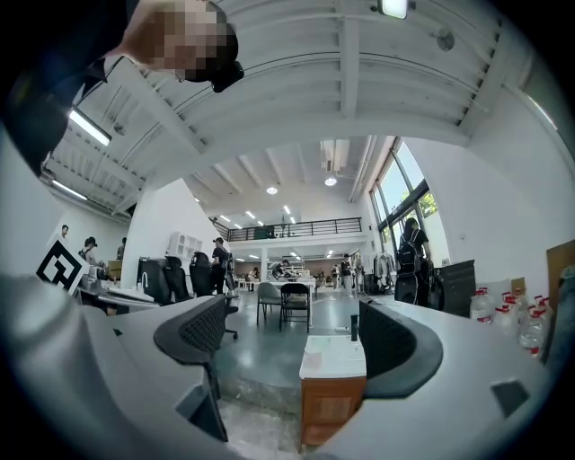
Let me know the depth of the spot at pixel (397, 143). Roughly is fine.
10 feet
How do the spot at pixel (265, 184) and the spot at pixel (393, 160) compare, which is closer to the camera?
the spot at pixel (393, 160)
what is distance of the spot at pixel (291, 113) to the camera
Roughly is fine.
4 feet
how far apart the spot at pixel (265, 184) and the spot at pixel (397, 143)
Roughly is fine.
20 feet
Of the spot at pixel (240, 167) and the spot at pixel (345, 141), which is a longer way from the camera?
the spot at pixel (240, 167)
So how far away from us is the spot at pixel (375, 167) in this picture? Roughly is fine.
14 feet
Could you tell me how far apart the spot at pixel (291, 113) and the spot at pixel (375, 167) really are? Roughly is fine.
15 feet
